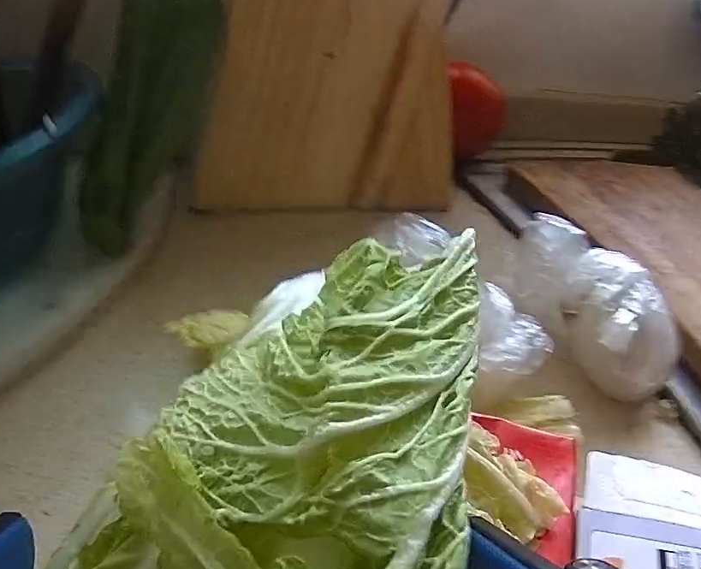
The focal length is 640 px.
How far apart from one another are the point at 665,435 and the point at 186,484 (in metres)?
0.220

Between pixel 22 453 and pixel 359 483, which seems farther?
pixel 22 453

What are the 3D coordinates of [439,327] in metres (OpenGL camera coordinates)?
(0.020, -0.009, -0.146)

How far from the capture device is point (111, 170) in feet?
0.885

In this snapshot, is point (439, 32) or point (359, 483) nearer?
point (359, 483)

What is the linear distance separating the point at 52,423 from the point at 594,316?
0.723ft

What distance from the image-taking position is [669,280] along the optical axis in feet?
1.022

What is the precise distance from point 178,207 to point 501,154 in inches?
9.01

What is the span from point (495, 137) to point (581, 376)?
0.205 meters

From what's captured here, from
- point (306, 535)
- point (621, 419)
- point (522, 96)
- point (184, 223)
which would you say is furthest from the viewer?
point (522, 96)

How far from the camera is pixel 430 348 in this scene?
0.463 feet

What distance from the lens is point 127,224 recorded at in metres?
0.288

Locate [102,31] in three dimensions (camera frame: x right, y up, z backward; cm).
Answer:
(-11.6, 13.0, -28.5)

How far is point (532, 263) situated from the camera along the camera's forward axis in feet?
0.906

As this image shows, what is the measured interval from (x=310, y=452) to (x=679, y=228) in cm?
33.0

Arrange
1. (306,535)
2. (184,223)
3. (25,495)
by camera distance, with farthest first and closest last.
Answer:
(184,223)
(25,495)
(306,535)

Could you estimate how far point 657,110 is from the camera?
52.0cm

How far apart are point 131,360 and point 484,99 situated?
283 mm

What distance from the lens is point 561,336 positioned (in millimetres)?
294

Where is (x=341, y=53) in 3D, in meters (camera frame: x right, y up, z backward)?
(-0.001, 0.118, -0.314)

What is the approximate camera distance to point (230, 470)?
0.121 meters

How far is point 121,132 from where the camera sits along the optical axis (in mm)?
265

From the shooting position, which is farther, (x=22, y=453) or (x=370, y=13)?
(x=370, y=13)
